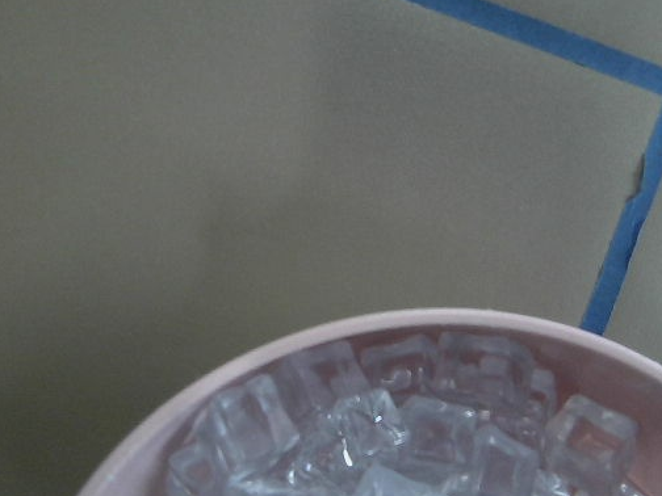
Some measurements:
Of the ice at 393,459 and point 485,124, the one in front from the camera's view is the ice at 393,459.
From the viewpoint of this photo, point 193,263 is 23.1 cm away.
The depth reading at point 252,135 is 22.8 cm.
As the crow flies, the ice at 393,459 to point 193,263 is 10.4 cm.
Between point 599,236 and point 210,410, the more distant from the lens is point 599,236.
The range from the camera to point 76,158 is 22.8 cm.
